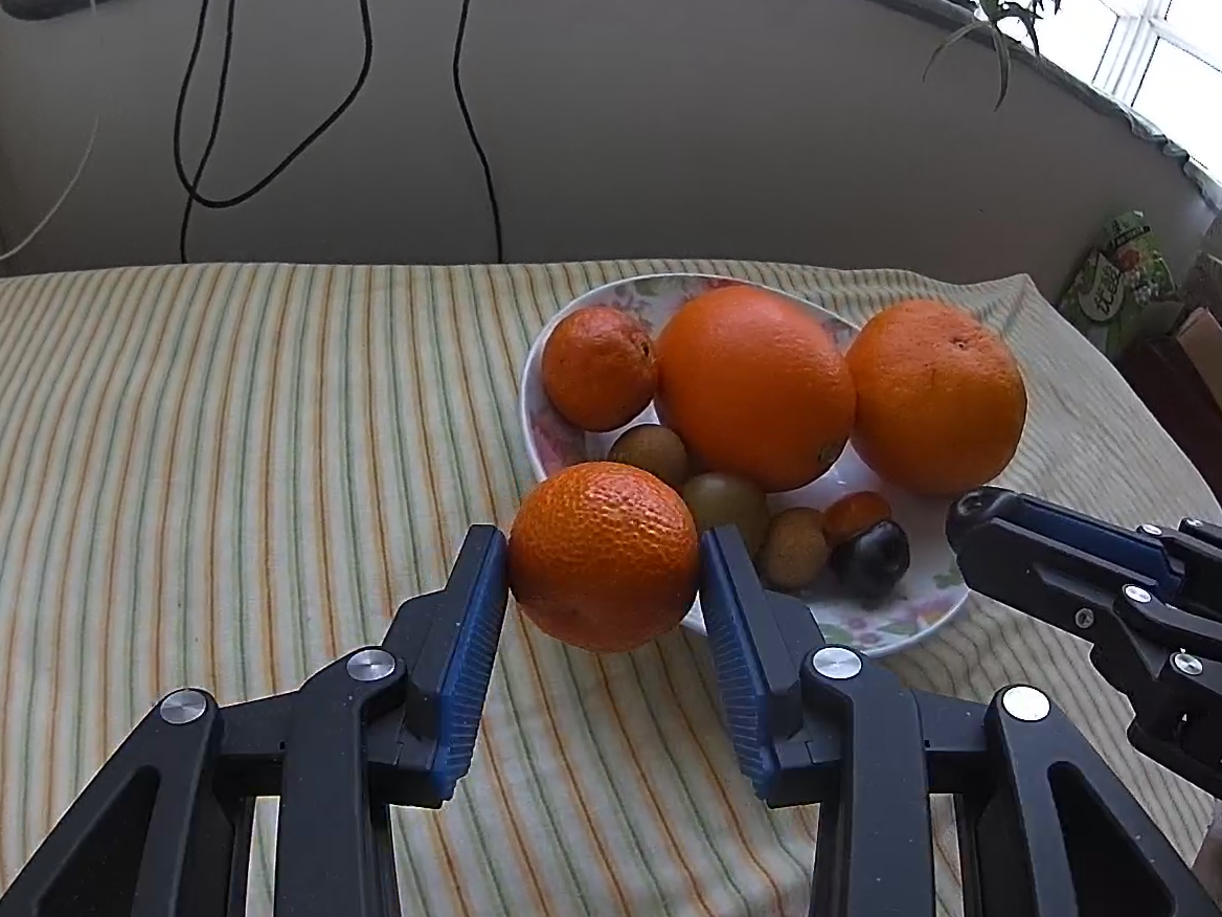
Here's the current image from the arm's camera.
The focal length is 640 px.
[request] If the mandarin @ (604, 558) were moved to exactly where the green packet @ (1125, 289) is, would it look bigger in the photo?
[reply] no
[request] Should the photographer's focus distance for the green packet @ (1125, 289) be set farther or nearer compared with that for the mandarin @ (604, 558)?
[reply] farther
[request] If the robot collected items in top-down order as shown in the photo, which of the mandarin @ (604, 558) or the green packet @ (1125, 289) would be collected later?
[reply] the mandarin
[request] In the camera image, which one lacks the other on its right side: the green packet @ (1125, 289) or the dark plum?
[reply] the green packet
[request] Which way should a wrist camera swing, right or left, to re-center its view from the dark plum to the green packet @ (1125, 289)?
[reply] right
